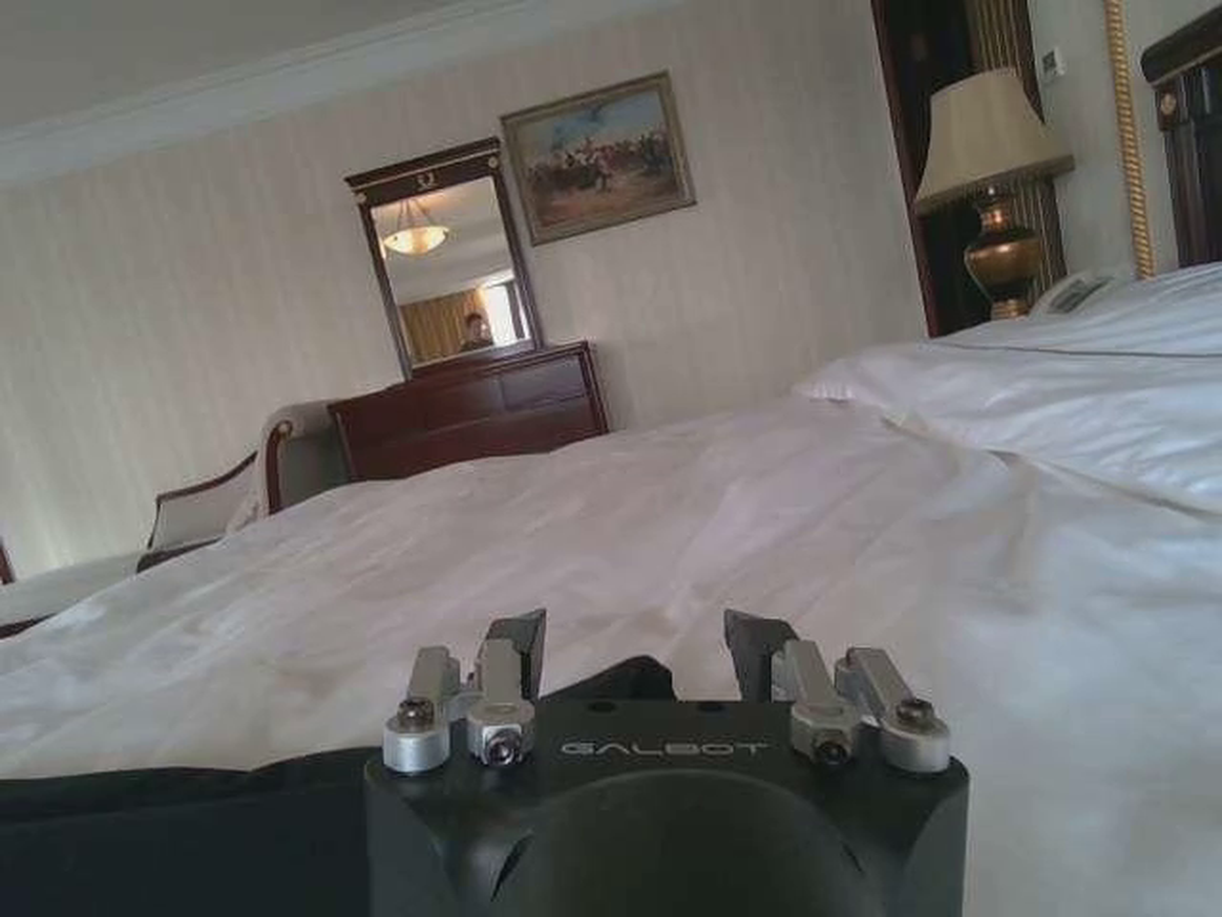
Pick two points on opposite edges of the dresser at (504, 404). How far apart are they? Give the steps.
True size ≈ 115.3 cm
Edges: (338, 435), (598, 388)
Size in pixels = √((598 − 338)² + (435 − 388)²) = 264 px
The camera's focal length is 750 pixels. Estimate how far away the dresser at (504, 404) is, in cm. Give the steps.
Depth = focal length × true size / size in pixels = 750 × 115.3 / 264 = 327.6 cm
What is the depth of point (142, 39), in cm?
303.2
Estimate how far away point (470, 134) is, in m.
3.505
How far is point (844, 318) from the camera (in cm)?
355.2
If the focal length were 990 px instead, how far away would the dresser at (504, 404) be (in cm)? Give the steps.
Depth = focal length × true size / size in pixels = 990 × 115.3 / 264 = 432.4 cm
